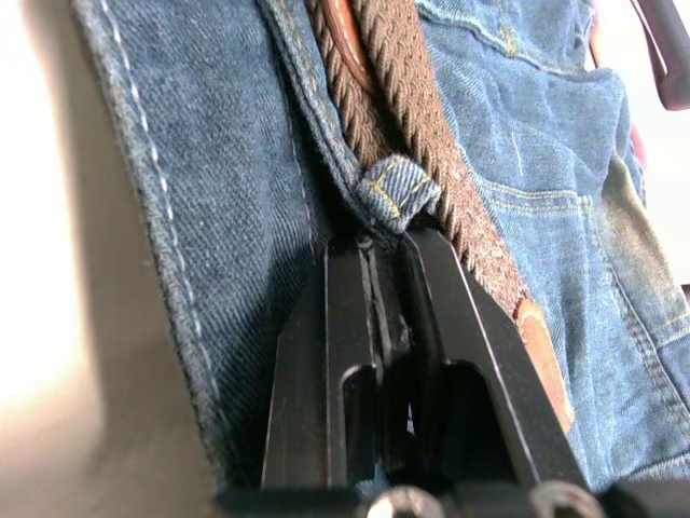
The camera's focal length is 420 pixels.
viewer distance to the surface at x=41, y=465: 6.3 centimetres
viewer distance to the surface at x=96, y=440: 6.7 centimetres
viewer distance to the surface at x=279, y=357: 6.0 centimetres
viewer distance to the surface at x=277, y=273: 8.0 centimetres
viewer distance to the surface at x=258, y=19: 9.0 centimetres
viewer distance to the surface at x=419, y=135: 9.1 centimetres
